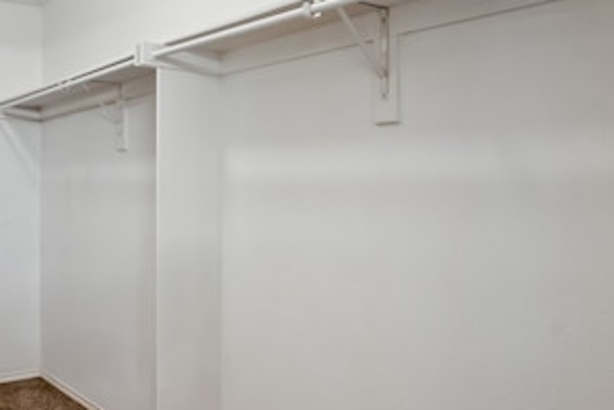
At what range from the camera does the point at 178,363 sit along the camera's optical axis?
246 cm

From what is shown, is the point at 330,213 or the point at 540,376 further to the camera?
the point at 330,213

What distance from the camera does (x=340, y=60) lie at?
2136mm

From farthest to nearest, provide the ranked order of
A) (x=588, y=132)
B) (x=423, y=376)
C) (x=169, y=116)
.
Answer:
(x=169, y=116) > (x=423, y=376) > (x=588, y=132)

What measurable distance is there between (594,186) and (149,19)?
2169 mm

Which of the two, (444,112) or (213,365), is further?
(213,365)

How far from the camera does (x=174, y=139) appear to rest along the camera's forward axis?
8.01 feet

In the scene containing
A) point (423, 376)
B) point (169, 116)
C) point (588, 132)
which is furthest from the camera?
point (169, 116)

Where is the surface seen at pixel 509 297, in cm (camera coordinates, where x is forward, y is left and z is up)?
(174, -52, -24)

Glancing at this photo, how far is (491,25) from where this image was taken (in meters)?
1.76

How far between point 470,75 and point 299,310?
3.29 ft

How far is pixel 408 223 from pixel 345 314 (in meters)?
0.40

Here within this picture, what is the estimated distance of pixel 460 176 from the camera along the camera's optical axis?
183 cm

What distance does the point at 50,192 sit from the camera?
400 cm

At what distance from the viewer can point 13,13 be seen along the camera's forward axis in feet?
13.0

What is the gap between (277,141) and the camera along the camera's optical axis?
236cm

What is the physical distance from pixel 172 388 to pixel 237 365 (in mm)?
280

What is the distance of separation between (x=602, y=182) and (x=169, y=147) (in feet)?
4.93

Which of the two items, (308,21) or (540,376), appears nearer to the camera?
(540,376)

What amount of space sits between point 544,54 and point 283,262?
3.70 feet

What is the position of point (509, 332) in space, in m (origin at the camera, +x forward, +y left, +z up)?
(1.74, -0.52, -0.33)

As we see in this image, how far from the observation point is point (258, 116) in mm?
2439

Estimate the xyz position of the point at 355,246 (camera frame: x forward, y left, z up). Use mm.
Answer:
(2103, -146, -134)
